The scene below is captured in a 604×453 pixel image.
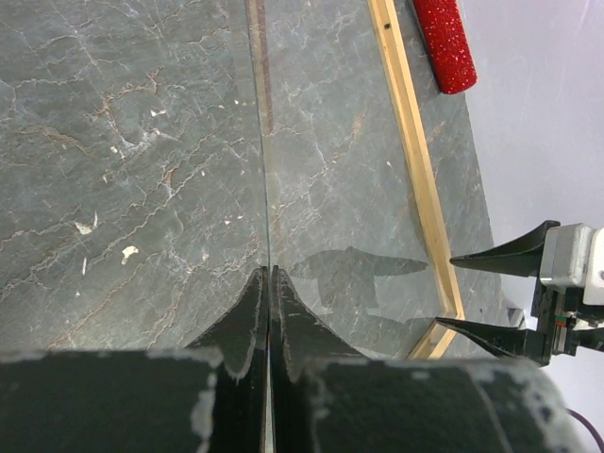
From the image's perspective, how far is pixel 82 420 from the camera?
2.9 centimetres

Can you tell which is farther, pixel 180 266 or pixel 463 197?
pixel 463 197

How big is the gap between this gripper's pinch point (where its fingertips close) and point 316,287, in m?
0.162

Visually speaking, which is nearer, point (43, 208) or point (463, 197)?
point (43, 208)

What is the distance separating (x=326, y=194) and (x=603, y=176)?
1.414 ft

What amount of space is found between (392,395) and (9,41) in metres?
0.210

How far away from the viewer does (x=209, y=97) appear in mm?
243

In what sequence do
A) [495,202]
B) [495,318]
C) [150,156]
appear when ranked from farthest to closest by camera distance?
[495,202]
[495,318]
[150,156]

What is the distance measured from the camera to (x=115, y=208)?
197 millimetres

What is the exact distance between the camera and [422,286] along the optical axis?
43.2cm

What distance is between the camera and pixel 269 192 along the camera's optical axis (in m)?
0.276

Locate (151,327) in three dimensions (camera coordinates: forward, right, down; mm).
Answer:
(208, -79, 52)

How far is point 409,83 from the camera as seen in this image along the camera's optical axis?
1.354 ft

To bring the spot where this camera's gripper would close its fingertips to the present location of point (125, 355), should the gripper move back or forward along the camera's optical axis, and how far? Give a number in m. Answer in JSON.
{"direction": "back", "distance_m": 0.116}

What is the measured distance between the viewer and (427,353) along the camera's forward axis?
41.1 cm

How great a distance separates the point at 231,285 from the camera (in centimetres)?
24.8

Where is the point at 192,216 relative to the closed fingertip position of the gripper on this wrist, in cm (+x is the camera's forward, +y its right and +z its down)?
(8.1, -5.1, -2.5)

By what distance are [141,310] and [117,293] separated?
16mm

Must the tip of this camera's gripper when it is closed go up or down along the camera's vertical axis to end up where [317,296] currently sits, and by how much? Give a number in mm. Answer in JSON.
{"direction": "down", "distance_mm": 34}

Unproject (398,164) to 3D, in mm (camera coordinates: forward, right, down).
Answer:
(410, 95, -61)

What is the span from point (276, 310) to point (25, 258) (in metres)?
0.130

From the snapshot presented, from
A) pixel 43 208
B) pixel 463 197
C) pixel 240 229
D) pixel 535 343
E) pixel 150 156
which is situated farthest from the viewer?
pixel 463 197

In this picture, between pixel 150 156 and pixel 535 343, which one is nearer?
pixel 150 156

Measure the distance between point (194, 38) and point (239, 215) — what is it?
0.109m

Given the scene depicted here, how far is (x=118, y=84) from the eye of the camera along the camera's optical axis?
0.202 metres

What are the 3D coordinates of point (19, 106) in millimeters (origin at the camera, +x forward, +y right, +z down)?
(168, -122, -52)

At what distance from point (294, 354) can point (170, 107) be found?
0.189 metres
